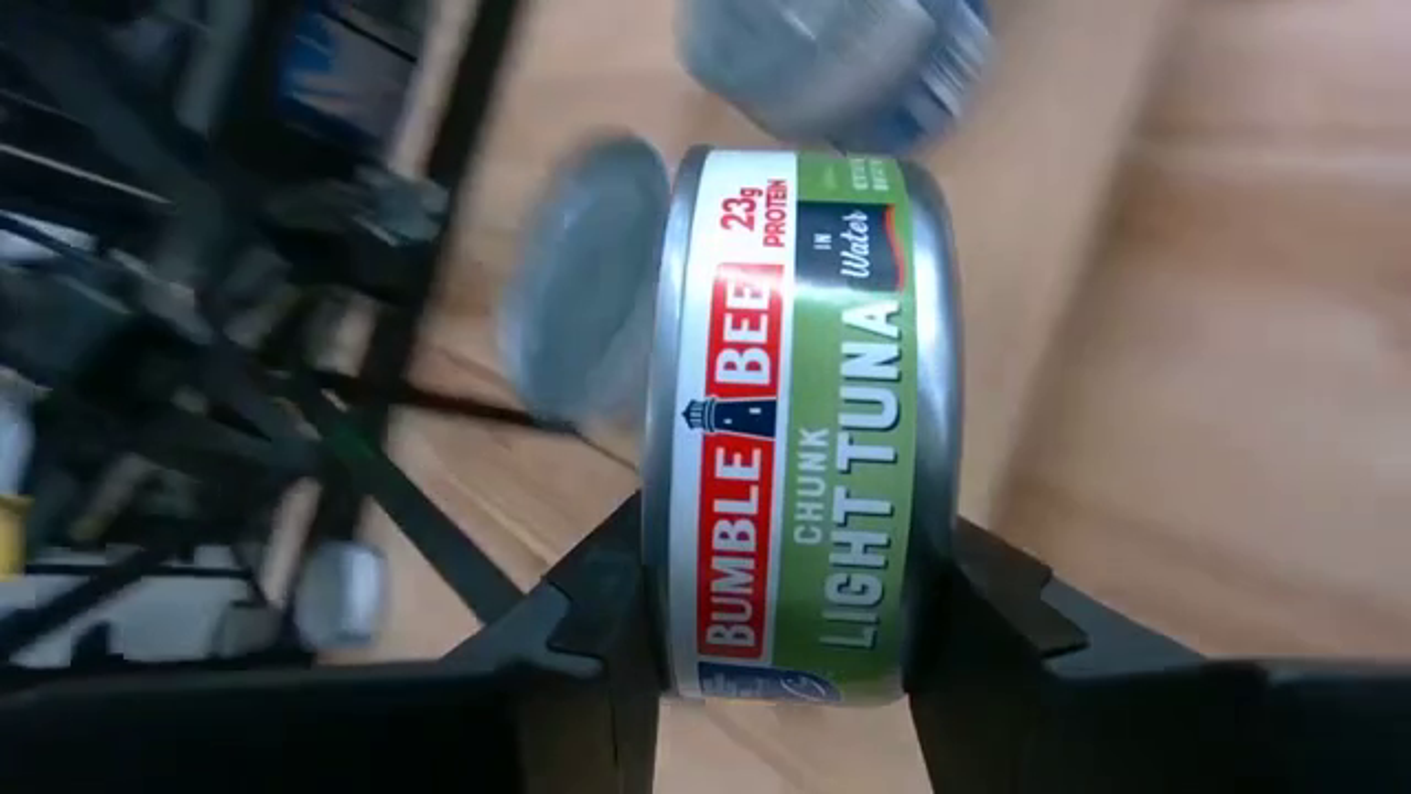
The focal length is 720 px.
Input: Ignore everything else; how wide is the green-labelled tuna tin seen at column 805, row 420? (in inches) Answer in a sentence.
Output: The true width of the green-labelled tuna tin seen at column 805, row 420 is 1.3 inches.
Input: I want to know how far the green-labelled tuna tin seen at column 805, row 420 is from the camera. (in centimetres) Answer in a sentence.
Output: The z-distance from the camera to the green-labelled tuna tin seen at column 805, row 420 is 7.6 centimetres.
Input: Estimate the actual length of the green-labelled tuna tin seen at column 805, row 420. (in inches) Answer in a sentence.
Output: The longest measurement of the green-labelled tuna tin seen at column 805, row 420 is around 2.7 inches.
